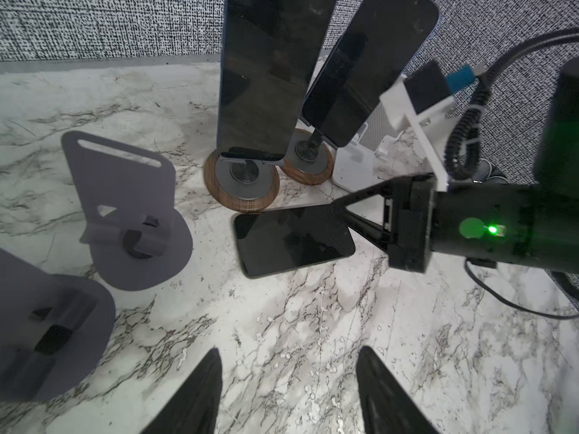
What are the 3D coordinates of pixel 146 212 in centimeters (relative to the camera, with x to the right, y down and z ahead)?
(-10.3, -0.3, 17.4)

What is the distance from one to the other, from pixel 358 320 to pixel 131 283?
23.7 centimetres

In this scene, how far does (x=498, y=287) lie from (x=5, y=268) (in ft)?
1.825

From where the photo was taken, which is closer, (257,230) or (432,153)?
(432,153)

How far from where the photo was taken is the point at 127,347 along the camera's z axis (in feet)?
0.640

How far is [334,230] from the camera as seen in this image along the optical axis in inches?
12.56

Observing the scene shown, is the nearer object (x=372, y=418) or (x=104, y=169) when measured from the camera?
(x=372, y=418)

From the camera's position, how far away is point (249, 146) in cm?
24.1

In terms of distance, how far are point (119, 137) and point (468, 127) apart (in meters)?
0.335

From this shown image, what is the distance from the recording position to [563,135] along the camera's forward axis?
0.131m

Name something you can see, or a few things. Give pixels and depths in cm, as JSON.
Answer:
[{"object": "white stand", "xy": [355, 165], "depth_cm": 38.5}]

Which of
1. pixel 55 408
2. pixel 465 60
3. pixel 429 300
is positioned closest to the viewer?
pixel 55 408

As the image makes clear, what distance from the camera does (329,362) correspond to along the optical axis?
246mm

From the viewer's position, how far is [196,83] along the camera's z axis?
350 millimetres

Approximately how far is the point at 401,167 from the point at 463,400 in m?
0.326

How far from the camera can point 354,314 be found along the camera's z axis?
0.918 feet

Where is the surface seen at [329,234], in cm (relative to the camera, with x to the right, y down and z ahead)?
(5.2, 2.2, 31.4)

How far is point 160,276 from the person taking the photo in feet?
0.740
